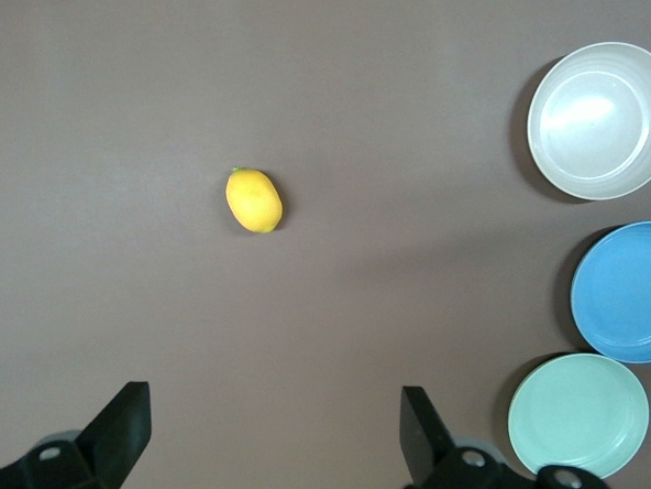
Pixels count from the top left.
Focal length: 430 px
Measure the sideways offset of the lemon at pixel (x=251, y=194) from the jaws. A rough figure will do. left: 5 cm
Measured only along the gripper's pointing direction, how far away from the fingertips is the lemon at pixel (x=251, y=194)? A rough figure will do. 37 cm
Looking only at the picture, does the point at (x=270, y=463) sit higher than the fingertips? no
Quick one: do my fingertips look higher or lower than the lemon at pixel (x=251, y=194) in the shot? lower
